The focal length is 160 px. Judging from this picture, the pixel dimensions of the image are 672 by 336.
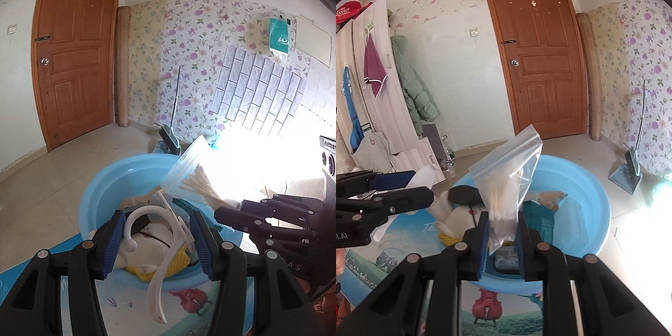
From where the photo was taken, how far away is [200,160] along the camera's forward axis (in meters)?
0.16

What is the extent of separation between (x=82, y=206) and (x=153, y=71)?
1474 millimetres

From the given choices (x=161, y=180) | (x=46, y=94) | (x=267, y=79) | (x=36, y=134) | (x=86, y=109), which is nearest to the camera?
(x=161, y=180)

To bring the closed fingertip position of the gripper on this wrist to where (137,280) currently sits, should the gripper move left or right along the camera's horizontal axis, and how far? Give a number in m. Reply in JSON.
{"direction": "left", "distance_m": 0.020}

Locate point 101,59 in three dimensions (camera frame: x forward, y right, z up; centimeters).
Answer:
(124.5, -65.5, 112.5)

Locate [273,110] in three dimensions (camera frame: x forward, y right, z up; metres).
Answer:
(0.913, 0.770, 0.419)

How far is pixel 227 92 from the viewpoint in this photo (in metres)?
1.06

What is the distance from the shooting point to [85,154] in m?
1.30

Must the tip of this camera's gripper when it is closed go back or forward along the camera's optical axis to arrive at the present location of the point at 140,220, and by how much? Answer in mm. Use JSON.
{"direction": "forward", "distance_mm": 41}

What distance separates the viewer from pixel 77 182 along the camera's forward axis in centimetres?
104.6

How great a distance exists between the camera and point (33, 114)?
0.95m

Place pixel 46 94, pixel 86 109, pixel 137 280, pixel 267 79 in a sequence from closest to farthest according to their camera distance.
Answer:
pixel 137 280, pixel 267 79, pixel 46 94, pixel 86 109

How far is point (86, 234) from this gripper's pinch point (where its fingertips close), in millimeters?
111

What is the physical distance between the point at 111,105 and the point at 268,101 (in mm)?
1609

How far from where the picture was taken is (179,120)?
1.43m

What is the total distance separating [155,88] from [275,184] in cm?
139.9

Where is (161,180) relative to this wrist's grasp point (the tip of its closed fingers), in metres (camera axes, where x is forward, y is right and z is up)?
(0.202, -0.004, 0.013)

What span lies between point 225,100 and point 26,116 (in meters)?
1.66

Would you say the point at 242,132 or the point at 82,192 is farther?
the point at 242,132

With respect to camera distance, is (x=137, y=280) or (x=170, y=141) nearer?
(x=137, y=280)

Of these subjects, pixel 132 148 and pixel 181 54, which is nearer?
pixel 181 54

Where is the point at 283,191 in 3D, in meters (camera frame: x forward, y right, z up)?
(1.120, 1.023, -0.193)

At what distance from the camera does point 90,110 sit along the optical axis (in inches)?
58.48

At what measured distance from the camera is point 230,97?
106.2cm

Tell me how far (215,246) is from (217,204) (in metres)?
0.07

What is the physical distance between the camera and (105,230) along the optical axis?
0.09 m

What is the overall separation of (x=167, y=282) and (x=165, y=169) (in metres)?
0.22
